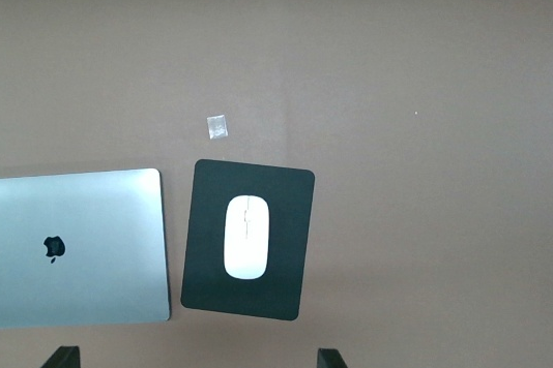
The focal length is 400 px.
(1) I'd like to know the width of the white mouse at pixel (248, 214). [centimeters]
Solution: I'd estimate 5.8 centimeters.
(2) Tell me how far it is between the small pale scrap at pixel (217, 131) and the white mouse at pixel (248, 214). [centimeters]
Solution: Looks like 12.0 centimeters.
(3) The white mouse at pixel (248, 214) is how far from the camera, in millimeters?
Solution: 534 millimeters or so.
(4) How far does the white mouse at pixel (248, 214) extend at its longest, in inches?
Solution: Approximately 4.4 inches.
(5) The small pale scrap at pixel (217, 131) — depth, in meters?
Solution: Maybe 0.546 meters.
